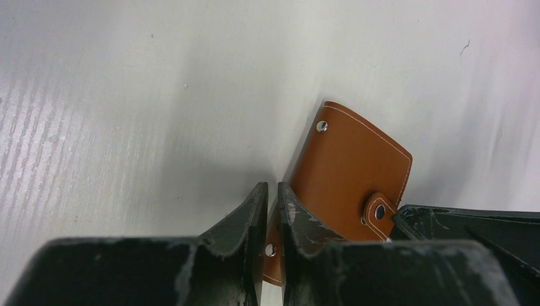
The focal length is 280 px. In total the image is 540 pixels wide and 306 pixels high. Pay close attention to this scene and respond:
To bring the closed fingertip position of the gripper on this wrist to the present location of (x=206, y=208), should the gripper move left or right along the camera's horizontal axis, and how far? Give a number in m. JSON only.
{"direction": "left", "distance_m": 0.032}

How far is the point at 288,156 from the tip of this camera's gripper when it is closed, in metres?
0.02

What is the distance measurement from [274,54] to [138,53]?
0.07m

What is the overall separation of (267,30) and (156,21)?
0.05 metres

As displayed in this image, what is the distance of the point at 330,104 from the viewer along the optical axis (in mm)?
159

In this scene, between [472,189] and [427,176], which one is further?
[472,189]

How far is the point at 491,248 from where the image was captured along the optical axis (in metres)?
0.14

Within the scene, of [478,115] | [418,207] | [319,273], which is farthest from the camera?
[478,115]

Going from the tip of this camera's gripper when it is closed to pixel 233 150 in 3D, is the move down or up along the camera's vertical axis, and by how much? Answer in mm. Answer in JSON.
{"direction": "up", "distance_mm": 20}

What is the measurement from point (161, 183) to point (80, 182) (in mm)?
31

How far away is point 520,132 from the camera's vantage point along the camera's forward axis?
0.931ft

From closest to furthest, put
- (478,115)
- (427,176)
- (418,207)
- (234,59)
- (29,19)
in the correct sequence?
(29,19)
(234,59)
(418,207)
(427,176)
(478,115)

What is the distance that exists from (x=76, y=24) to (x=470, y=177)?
11.88 inches

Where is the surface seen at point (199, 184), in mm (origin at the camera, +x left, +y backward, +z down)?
(37, -136, 15)

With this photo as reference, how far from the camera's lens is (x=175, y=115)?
0.13 m

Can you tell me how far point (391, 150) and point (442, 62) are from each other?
0.10 meters

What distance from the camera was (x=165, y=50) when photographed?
122 mm

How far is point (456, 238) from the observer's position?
146 millimetres

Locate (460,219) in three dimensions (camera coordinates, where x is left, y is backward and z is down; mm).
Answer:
(-102, -150, 36)

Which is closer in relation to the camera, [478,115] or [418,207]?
[418,207]

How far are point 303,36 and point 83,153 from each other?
12.2 cm

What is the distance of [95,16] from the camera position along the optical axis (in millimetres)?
109

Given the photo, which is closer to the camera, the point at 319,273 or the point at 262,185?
the point at 319,273

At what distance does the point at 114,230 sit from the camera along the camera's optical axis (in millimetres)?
120

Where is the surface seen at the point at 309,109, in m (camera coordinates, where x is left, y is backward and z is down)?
(-0.021, -0.160, -0.026)

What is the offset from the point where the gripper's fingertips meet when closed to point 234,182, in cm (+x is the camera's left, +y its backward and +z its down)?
(1.9, 0.5, -0.4)

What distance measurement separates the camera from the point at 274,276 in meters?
0.15
